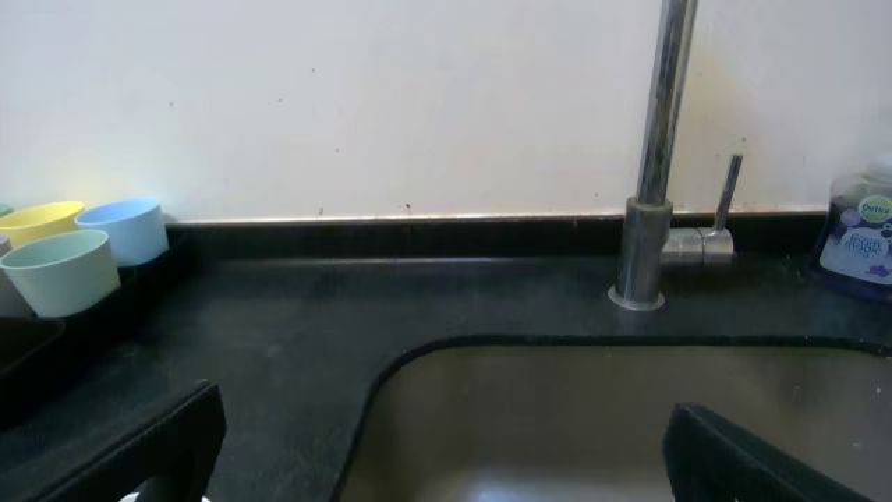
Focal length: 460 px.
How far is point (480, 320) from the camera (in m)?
0.40
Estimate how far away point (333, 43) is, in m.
0.44
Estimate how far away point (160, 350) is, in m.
0.39
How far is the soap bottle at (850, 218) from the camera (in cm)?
42.1
